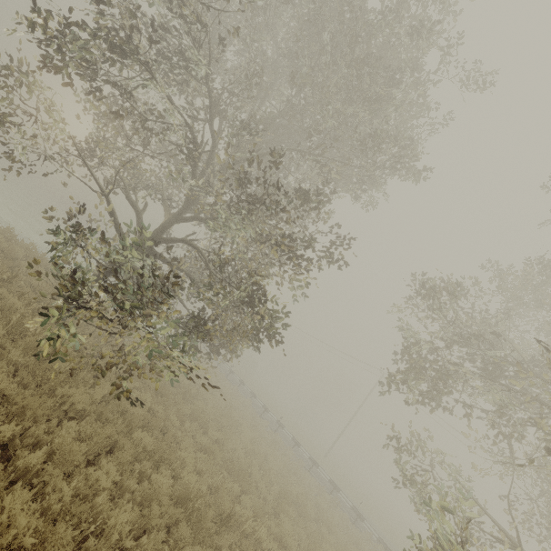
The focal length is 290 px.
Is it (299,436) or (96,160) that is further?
(96,160)

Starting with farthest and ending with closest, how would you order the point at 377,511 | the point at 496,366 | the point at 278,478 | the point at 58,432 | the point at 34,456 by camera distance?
1. the point at 377,511
2. the point at 278,478
3. the point at 496,366
4. the point at 58,432
5. the point at 34,456

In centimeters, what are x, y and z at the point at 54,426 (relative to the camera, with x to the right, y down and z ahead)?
(-416, 285, 547)

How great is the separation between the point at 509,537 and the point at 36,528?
1114 centimetres

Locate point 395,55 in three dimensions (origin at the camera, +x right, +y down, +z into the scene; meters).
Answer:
(4.08, -7.44, 9.81)

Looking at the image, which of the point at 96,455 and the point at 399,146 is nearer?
the point at 96,455

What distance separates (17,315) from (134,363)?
3916 mm

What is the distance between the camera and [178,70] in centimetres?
779

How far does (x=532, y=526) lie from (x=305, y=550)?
26.5 feet

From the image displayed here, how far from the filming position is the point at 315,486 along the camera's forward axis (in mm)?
17985

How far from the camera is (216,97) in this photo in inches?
419

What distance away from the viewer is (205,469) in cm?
867

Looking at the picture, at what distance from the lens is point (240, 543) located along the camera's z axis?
7.19m

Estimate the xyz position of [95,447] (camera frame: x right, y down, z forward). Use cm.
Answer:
(-347, 332, 561)

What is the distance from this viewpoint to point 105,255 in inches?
255

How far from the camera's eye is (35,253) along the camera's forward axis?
547 inches

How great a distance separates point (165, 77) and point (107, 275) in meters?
6.61

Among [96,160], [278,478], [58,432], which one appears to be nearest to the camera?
[58,432]

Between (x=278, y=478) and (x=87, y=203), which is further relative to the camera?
(x=87, y=203)

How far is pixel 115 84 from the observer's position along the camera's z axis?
679 centimetres
